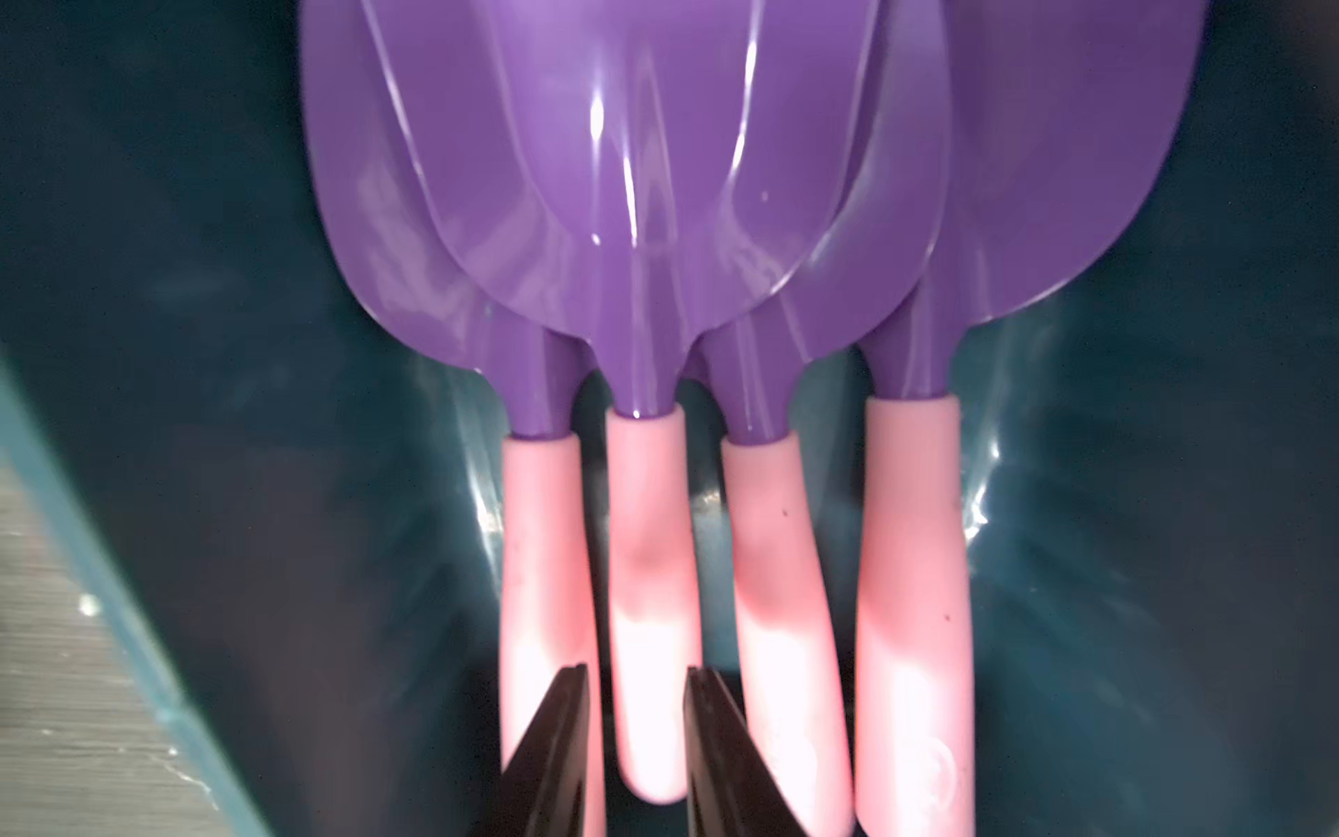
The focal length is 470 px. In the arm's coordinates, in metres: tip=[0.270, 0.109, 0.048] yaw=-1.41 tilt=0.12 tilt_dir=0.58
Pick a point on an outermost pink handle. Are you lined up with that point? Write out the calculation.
Outermost pink handle: at (913, 608)
Where the gripper would land: (650, 685)
Offset right in the image: about 0.055 m
Offset up in the image: about 0.012 m
Image right, in the arm's axes = (cos(yaw), sin(yaw)) = (cos(-1.41), sin(-1.41)) = (0.160, -0.987)
Image up, in the arm's axes = (-sin(yaw), cos(yaw)) = (0.987, 0.160)
Move = offset right * image right + offset up * image up = 0.055 * (0.160, -0.987) + 0.012 * (0.987, 0.160) = (0.021, -0.052) m
Target = tip + move = (0.270, 0.109) + (0.021, -0.052) = (0.291, 0.057) m
Distance to move = sqrt(0.021^2 + (-0.052)^2) = 0.056 m
Lined up (within 0.02 m)? 0.056 >= 0.02, so no
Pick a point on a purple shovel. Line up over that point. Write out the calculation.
Purple shovel: at (1071, 77)
Where the gripper would land: (650, 685)
Offset right in the image: about 0.064 m
Offset up in the image: about 0.102 m
Image right, in the arm's axes = (cos(yaw), sin(yaw)) = (cos(-1.41), sin(-1.41)) = (0.160, -0.987)
Image up, in the arm's axes = (-sin(yaw), cos(yaw)) = (0.987, 0.160)
Move = offset right * image right + offset up * image up = 0.064 * (0.160, -0.987) + 0.102 * (0.987, 0.160) = (0.111, -0.047) m
Target = tip + move = (0.270, 0.109) + (0.111, -0.047) = (0.381, 0.062) m
Distance to move = sqrt(0.111^2 + (-0.047)^2) = 0.121 m
Lined up before moving (within 0.02 m)? 0.121 >= 0.02, so no
